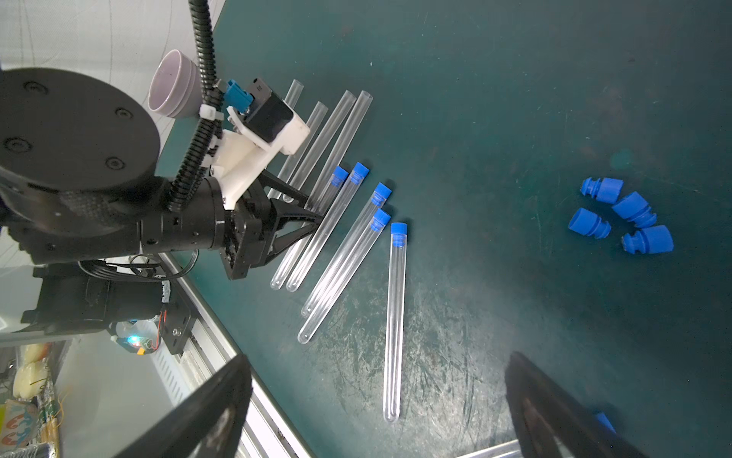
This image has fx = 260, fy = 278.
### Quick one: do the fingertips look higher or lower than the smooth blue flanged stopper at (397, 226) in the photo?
In the photo, the fingertips appear lower than the smooth blue flanged stopper at (397, 226).

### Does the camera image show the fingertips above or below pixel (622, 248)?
In the camera image, the fingertips are below pixel (622, 248).

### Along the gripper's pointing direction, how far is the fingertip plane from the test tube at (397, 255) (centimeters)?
14.7 cm ahead.

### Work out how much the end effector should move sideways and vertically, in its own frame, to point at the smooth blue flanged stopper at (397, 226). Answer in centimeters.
The in-plane displacement from the gripper axis to the smooth blue flanged stopper at (397, 226) amounts to 2.1 cm to the right and 2.3 cm down.

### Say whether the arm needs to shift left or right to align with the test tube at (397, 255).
Right for the test tube at (397, 255).

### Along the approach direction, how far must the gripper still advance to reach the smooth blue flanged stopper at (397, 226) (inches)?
The smooth blue flanged stopper at (397, 226) is 6.1 in ahead.

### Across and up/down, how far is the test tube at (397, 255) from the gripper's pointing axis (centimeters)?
The alignment correction needed for the test tube at (397, 255) in the gripper's own frame is 2.1 cm to the right and 4.8 cm down.

